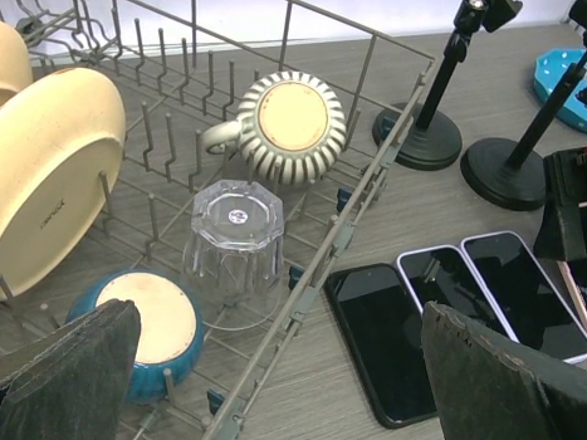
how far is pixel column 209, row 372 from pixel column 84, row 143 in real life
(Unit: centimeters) 19.9 cm
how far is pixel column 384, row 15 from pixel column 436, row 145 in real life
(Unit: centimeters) 30.0 cm
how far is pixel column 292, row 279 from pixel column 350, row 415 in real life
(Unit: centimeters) 13.9 cm
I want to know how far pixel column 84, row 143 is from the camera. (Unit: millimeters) 304 mm
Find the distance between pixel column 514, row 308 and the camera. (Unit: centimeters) 46.4 cm
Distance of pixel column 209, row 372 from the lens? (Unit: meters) 0.389 m
